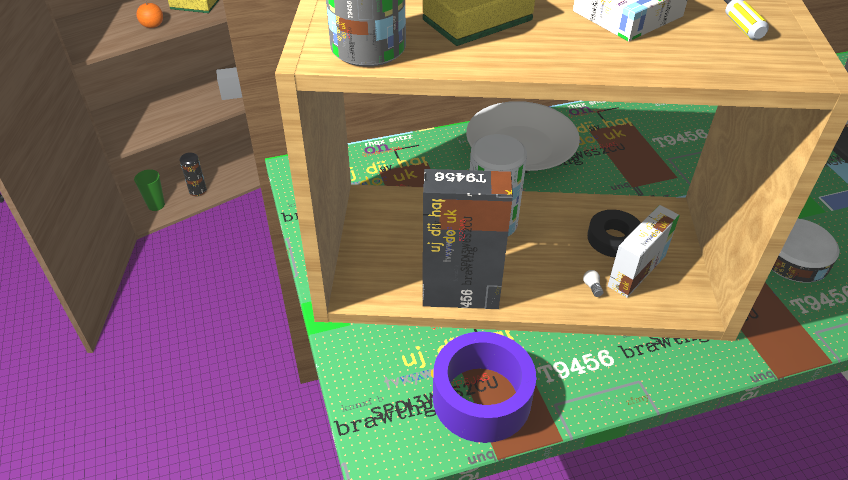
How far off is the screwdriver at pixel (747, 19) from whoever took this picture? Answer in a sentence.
The screwdriver at pixel (747, 19) is at a depth of 66 centimetres.
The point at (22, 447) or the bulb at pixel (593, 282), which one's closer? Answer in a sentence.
Of the bulb at pixel (593, 282) and the point at (22, 447), nearest the camera position is the bulb at pixel (593, 282).
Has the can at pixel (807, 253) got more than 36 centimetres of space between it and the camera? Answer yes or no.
yes
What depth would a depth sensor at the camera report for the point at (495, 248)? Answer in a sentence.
Along the camera's viewing axis, the point at (495, 248) is 78 centimetres out.
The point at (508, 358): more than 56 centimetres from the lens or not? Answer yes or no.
yes
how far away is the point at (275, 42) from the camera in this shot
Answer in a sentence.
By my estimate, the point at (275, 42) is 114 centimetres from the camera.
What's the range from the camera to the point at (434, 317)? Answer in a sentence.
The z-distance from the camera to the point at (434, 317) is 84 centimetres.
